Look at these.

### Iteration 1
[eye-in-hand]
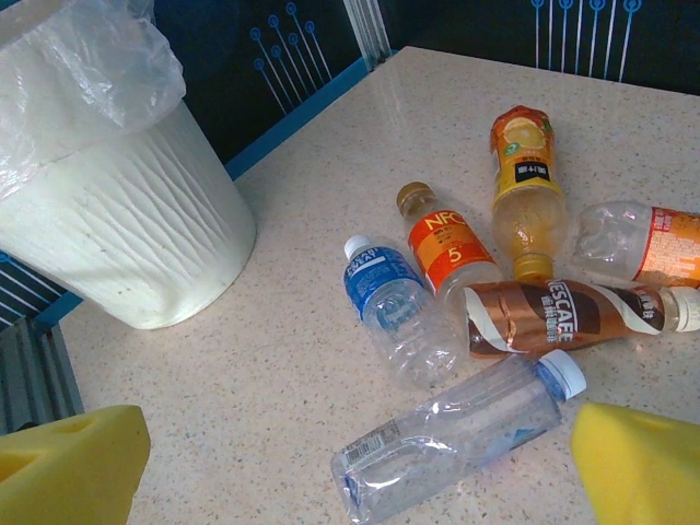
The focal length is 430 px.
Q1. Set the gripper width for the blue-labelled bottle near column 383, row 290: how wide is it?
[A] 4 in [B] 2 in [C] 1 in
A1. [B]

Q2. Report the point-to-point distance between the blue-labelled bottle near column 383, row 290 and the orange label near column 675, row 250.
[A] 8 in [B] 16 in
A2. [A]

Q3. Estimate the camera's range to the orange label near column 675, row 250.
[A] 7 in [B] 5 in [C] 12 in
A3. [C]


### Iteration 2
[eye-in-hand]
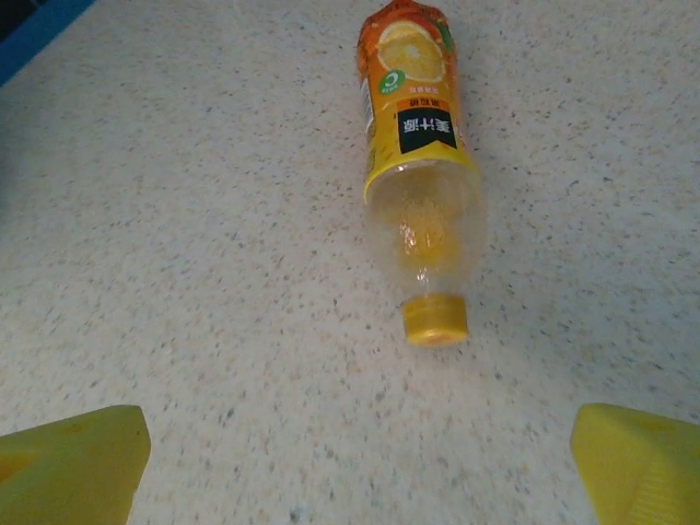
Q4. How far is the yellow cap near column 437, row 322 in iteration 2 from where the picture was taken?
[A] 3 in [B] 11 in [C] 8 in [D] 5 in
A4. [C]

